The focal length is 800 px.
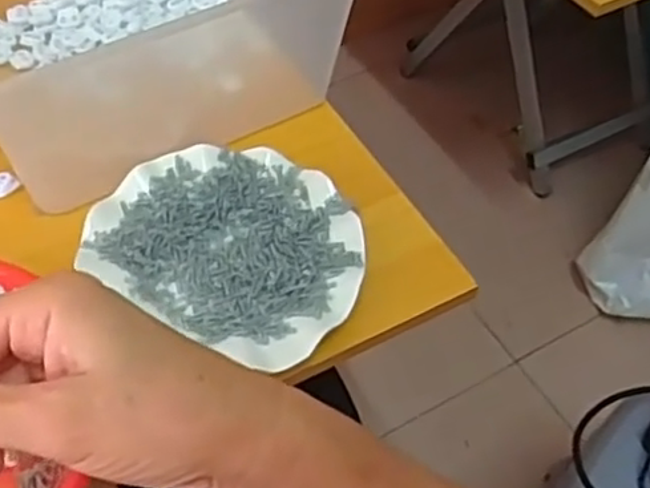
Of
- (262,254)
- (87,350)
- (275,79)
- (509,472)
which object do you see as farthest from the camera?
(509,472)

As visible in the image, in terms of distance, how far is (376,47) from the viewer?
53.12 inches

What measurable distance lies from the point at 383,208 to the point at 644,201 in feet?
1.686

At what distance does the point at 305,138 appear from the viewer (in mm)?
617

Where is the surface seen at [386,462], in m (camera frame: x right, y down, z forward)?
(0.022, 0.080, 0.305)

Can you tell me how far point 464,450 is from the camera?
3.377 feet

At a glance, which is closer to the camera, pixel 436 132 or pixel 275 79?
pixel 275 79

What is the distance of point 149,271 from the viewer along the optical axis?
0.530 meters

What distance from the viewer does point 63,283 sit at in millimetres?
276

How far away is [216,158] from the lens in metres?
0.579

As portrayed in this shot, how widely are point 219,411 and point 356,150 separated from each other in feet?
1.216

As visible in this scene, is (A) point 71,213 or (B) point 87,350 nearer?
(B) point 87,350

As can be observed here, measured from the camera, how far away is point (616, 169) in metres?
1.211

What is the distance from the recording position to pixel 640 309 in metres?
1.045

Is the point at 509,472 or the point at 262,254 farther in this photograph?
the point at 509,472

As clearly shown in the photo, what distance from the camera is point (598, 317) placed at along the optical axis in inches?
43.23

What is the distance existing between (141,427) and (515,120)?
1.014 metres

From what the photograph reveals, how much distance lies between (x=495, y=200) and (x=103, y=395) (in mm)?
987

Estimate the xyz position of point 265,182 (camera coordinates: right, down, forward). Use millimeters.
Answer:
(-43, -44, 571)

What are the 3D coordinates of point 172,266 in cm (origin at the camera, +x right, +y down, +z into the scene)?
(-10.2, 1.4, 53.3)

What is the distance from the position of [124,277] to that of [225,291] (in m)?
0.066

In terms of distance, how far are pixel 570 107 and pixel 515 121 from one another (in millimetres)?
90

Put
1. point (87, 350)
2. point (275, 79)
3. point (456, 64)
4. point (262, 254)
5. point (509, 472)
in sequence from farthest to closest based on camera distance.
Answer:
1. point (456, 64)
2. point (509, 472)
3. point (275, 79)
4. point (262, 254)
5. point (87, 350)
